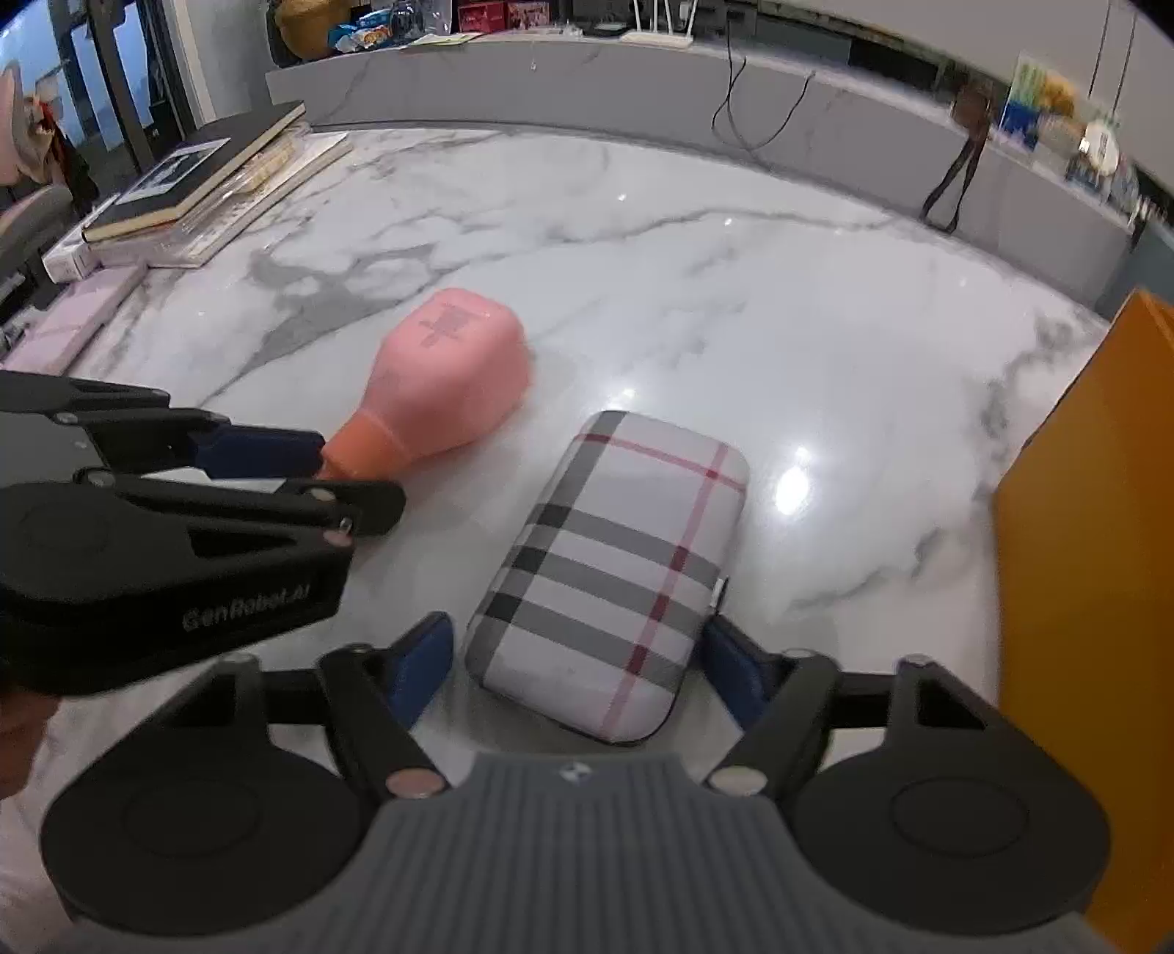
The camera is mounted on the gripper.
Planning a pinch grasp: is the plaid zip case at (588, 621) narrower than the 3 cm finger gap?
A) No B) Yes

A)

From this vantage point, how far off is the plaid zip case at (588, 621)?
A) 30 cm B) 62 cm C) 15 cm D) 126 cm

C)

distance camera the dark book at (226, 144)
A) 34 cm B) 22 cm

A)

